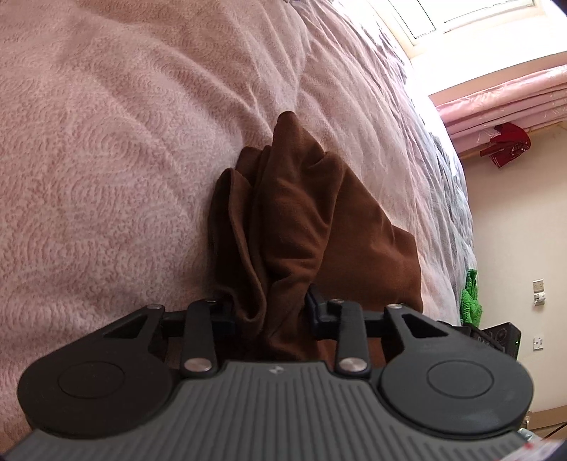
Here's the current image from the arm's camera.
Is distance camera to the pink textured blanket near x=106, y=160 smaller than 20 cm?
=> yes
Distance of pixel x=313, y=26 from the lens? Report lengths in centimeters. Roughly is fine.
=> about 34 cm
camera to pixel x=73, y=160 distance pls
Report lengths in centimeters. Roughly is fine.
=> about 8 cm
Is pixel x=60, y=300 less than 14 cm away from where the picture was taken?
=> yes
150 cm — is pixel x=444, y=212 closer than that to the camera?
=> yes
how far is it pixel x=60, y=300 to the pink textured blanket near x=106, y=160
Report lengths in centimeters. Roughly is fine.
=> about 6 cm
